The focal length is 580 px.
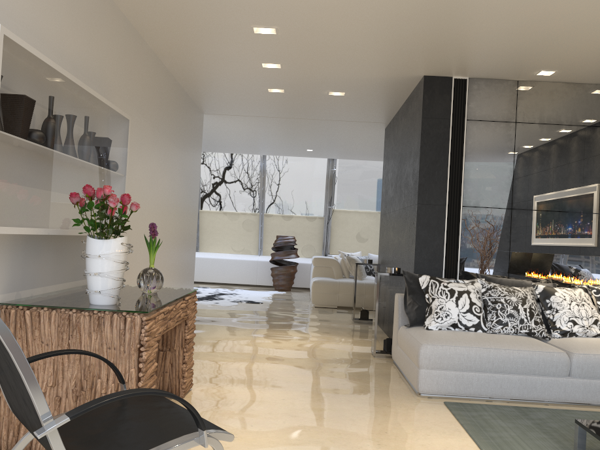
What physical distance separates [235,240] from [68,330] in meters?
11.0

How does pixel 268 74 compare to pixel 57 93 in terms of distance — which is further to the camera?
pixel 268 74

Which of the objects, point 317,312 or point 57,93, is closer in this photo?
point 57,93

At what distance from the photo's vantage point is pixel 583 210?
5.87 m

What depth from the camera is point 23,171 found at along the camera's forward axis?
9.23 ft

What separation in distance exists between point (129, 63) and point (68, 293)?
86.9 inches

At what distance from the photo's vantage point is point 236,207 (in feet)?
45.1

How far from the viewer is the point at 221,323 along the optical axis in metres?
7.65

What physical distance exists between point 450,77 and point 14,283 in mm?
4538

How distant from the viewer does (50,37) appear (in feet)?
11.1

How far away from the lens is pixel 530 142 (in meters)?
5.89

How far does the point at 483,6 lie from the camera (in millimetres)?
4169

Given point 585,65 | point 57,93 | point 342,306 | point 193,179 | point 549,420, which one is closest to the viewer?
point 57,93

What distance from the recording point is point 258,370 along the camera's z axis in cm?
507

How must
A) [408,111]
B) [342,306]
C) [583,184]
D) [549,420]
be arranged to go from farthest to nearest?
[342,306]
[408,111]
[583,184]
[549,420]

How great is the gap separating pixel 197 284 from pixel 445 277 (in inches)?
334

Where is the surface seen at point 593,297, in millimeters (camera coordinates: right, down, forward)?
(2771, 683, 5516)

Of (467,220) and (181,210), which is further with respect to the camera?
(181,210)

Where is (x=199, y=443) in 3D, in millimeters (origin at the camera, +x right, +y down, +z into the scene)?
(-356, 774, 2049)

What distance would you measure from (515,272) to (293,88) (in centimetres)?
316

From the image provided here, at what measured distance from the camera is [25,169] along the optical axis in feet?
9.27

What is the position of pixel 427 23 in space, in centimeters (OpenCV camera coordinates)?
(99, -157, 455)

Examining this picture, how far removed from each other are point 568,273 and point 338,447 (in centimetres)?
365
